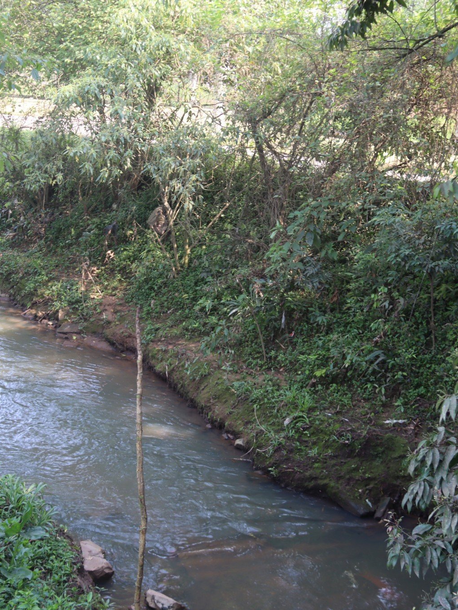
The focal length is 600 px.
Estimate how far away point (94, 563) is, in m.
4.438
